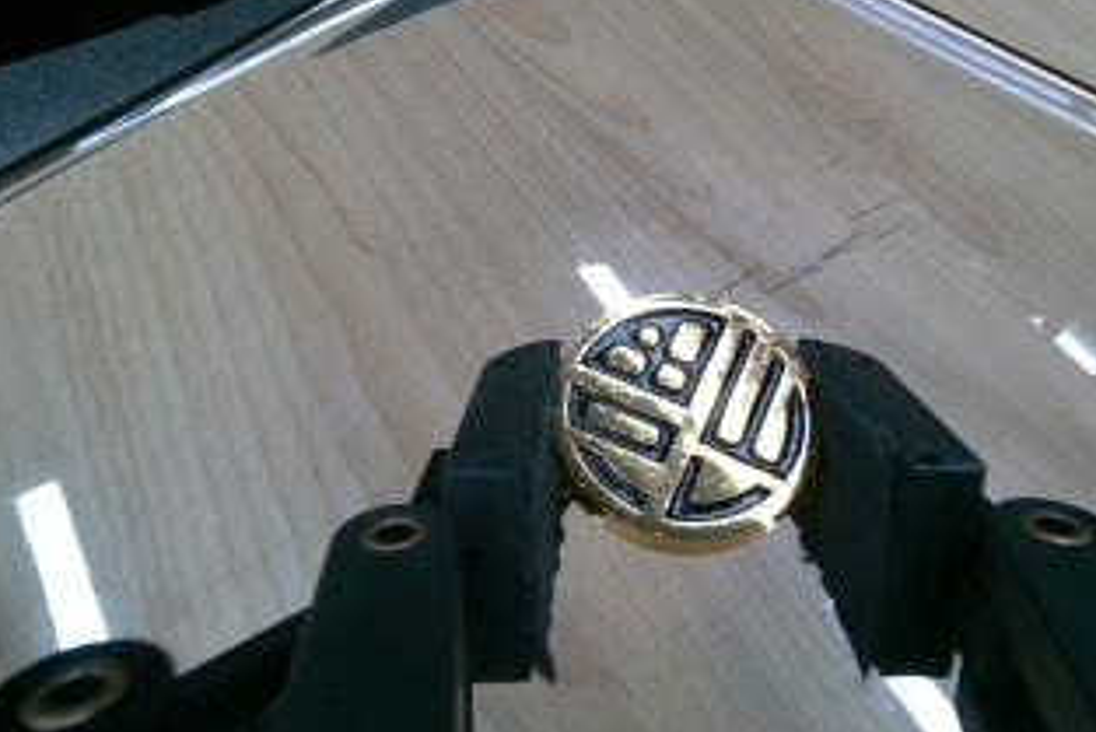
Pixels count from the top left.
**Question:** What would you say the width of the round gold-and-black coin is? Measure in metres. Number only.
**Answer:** 0.030

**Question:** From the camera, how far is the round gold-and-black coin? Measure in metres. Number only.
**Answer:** 0.091

